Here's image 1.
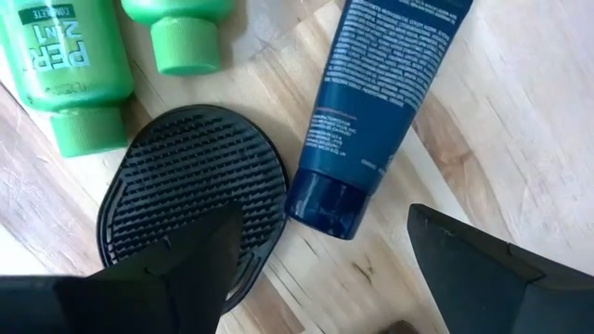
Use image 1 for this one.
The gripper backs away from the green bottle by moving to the right.
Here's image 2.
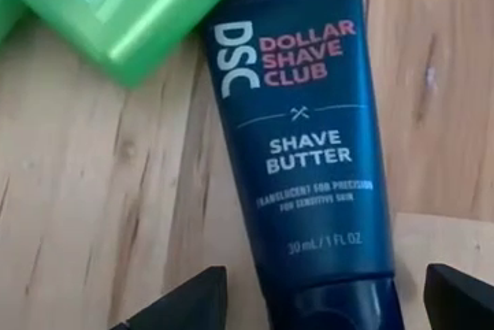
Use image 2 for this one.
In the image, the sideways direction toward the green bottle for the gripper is left.
